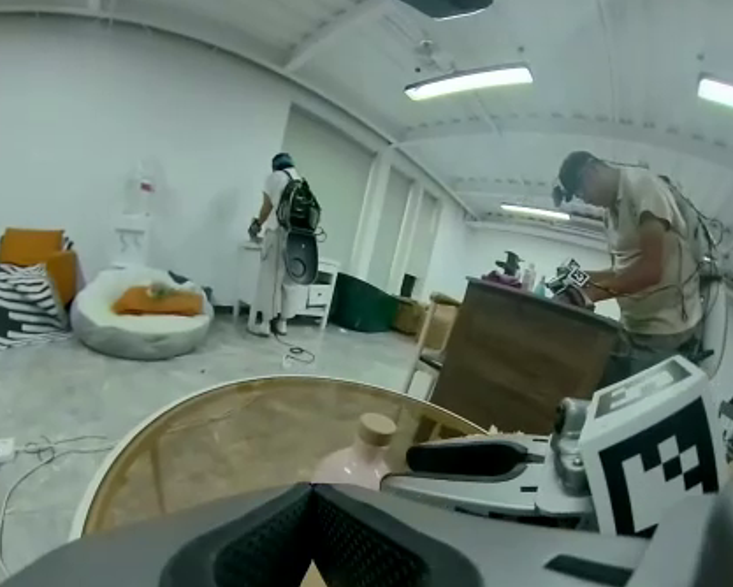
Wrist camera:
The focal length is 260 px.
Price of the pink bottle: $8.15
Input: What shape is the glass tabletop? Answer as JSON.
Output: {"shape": "round"}
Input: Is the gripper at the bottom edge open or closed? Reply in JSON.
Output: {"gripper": "closed"}
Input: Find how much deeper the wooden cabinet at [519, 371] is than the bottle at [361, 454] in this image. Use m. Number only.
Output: 0.55
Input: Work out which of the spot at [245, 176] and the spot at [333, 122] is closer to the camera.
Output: spot at [245, 176]
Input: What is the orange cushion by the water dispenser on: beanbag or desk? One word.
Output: Beanbag
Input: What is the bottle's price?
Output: $8.15
